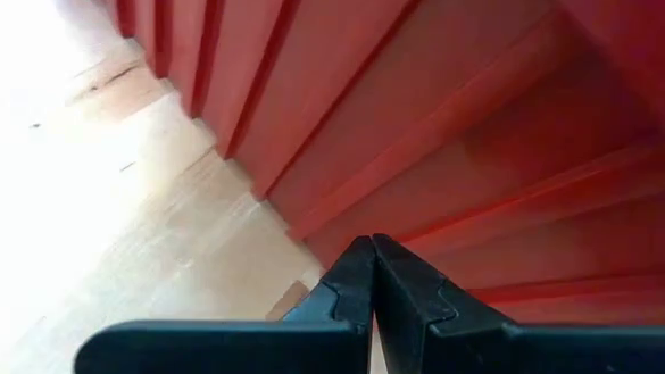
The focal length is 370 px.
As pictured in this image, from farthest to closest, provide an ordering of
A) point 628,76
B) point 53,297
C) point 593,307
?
point 53,297, point 593,307, point 628,76

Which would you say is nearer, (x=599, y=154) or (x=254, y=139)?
(x=599, y=154)

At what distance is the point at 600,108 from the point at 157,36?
0.193 meters

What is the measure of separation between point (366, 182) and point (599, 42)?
0.082 meters

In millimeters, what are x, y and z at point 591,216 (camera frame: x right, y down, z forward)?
(58, 7, 81)

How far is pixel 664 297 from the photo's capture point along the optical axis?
0.080m

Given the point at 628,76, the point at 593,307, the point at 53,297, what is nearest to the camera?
the point at 628,76

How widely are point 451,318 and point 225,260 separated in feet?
0.537

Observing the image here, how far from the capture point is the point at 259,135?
17.4 cm

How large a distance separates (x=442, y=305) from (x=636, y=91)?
49 mm

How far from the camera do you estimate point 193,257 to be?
195 mm

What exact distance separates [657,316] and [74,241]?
220 millimetres

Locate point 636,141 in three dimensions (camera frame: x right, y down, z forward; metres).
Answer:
(0.055, -0.008, 0.065)

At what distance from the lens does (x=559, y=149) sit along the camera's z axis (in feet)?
0.251

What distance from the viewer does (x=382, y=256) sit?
3.36 inches

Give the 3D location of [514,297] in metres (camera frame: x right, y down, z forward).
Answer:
(0.058, 0.035, 0.114)

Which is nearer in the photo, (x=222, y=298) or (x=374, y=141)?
(x=374, y=141)

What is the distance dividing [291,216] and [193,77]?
86 millimetres

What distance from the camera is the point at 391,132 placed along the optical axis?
0.109 metres

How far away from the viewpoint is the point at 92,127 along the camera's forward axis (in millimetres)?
198

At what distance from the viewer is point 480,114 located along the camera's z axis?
84mm

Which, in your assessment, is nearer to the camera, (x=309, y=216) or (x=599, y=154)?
(x=599, y=154)

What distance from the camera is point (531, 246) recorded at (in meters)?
0.098
